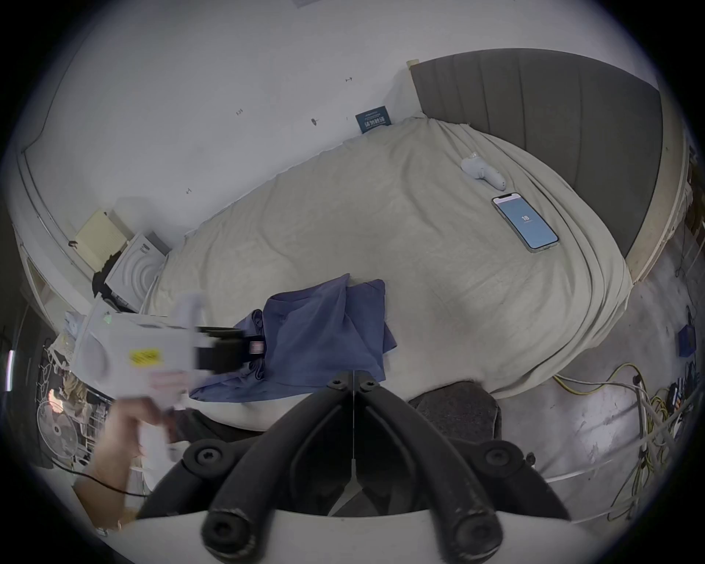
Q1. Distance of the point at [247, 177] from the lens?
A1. 1106 mm

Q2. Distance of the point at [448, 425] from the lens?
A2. 160 mm

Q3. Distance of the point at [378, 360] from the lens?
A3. 255 mm

